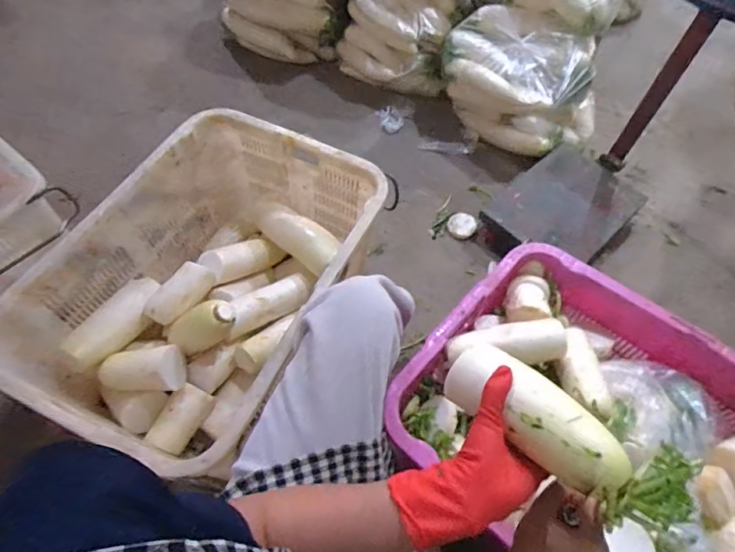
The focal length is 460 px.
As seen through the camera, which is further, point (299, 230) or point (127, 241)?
point (299, 230)

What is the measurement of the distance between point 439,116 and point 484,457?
4.083 feet

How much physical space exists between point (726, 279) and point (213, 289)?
131.1 centimetres

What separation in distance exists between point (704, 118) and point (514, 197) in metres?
0.836

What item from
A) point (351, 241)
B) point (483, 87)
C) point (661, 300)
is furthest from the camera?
point (483, 87)

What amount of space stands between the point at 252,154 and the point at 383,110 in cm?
54.9

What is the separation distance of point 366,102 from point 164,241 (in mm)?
798

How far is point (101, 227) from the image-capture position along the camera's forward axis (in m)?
0.860

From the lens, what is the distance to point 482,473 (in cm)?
40.9

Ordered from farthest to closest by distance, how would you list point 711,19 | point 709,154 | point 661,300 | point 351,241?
point 709,154 → point 661,300 → point 711,19 → point 351,241

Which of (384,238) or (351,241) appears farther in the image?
(384,238)

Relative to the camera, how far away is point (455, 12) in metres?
1.397

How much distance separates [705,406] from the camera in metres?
0.718

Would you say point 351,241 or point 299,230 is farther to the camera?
point 299,230

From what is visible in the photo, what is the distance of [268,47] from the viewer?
151.7cm

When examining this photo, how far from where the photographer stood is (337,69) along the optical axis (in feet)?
5.016

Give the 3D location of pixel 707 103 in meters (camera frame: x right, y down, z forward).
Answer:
(1.152, -0.584, 1.527)

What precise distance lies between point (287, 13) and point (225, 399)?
1.192 m

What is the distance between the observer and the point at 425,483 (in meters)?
0.418

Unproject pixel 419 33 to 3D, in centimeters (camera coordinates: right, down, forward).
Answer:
(15.2, -71.3, 134.8)

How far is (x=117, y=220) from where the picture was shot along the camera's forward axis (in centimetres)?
88.6

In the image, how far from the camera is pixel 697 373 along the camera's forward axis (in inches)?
31.20

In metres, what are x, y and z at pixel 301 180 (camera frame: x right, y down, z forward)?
(-0.151, -0.221, 1.068)
